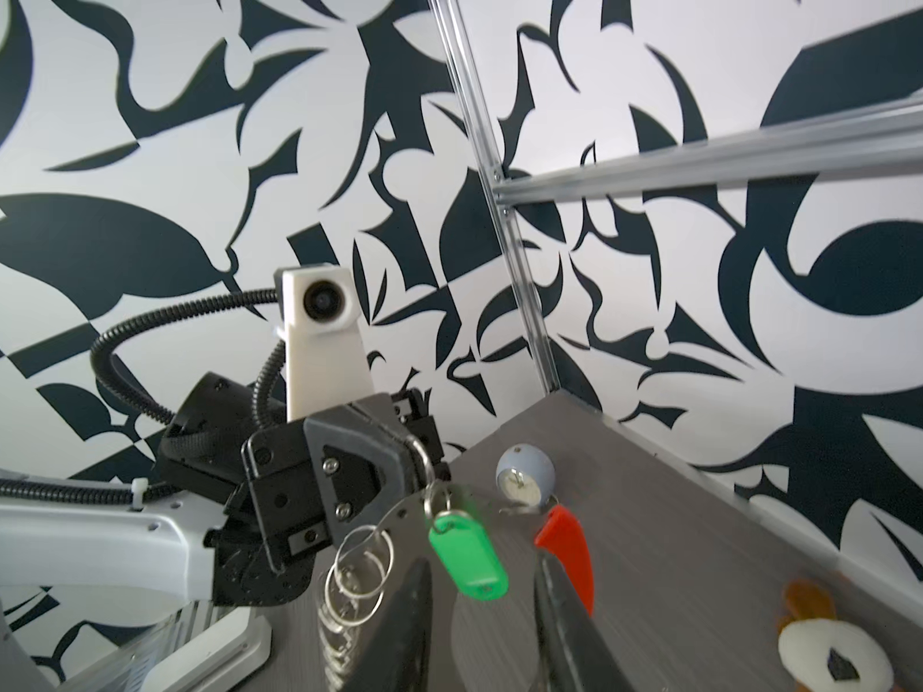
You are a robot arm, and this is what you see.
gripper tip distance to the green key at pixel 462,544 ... 46 millimeters
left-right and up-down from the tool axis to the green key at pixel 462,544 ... 7 millimeters to the left, 32 millimeters down
